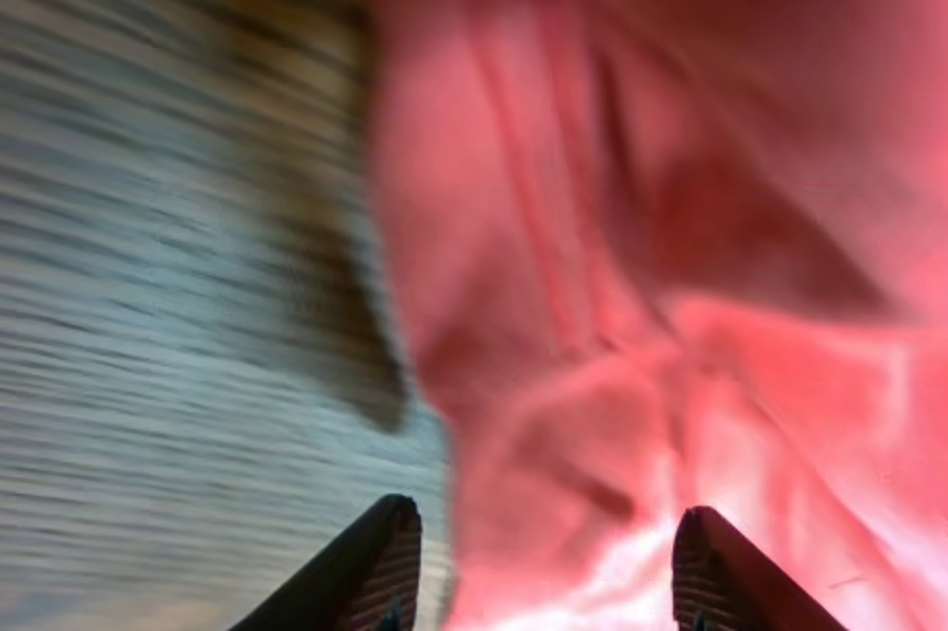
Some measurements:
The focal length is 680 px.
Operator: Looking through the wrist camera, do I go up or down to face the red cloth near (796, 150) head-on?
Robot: Pointing the TCP at the red cloth near (796, 150) means moving it in the image up.
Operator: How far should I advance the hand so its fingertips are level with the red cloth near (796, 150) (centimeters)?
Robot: Looking down the gripper's axis, the fingertips are behind the red cloth near (796, 150) by 2.0 cm.
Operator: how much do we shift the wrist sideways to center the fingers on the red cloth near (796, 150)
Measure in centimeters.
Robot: The left/right displacement of the red cloth near (796, 150) relative to the tool tip is 3.4 cm to the right.
